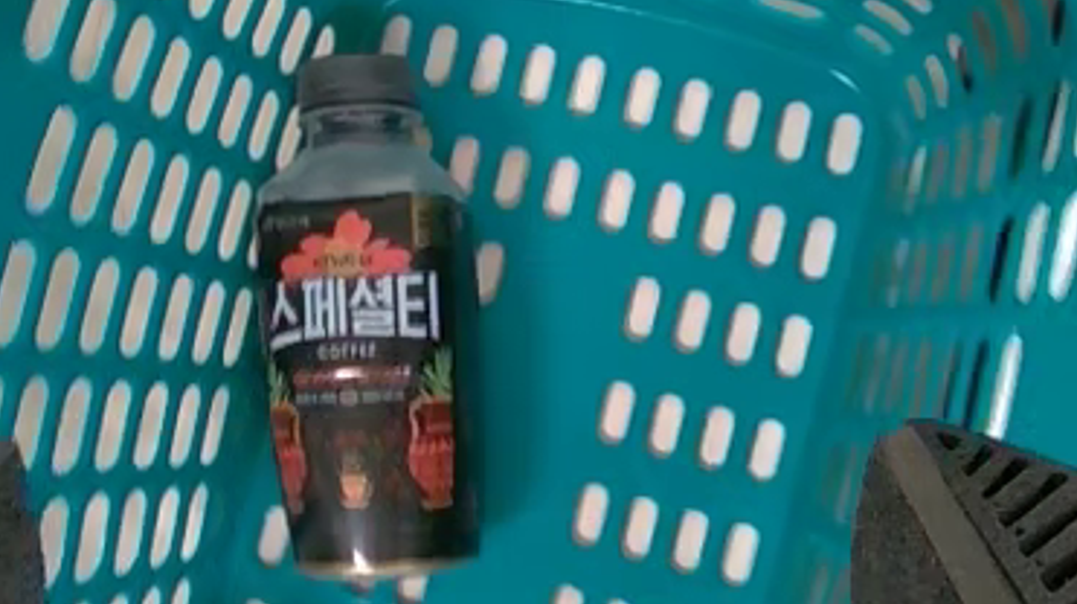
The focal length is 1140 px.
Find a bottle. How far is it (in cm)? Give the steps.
Location: (361, 227)
Opposite edges: (357, 55), (378, 577)
Size in pixels = sqrt((378 - 357)**2 + (577 - 55)**2) = 522 px
Physical size ~ 16.4 cm
Distance = focal length * physical size / size in pixels = 1140 * 16.4 / 522 = 35.8 cm
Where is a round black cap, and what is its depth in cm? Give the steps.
Location: (346, 79)
Opposite edges: (297, 84), (413, 81)
Size in pixels = sqrt((413 - 297)**2 + (84 - 81)**2) = 116 px
Physical size ~ 3.7 cm
Distance = focal length * physical size / size in pixels = 1140 * 3.7 / 116 = 36.4 cm
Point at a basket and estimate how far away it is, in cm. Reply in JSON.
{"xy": [831, 10], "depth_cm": 36.0}
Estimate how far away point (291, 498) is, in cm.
35.6
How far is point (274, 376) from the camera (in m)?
0.354
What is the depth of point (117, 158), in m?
0.303
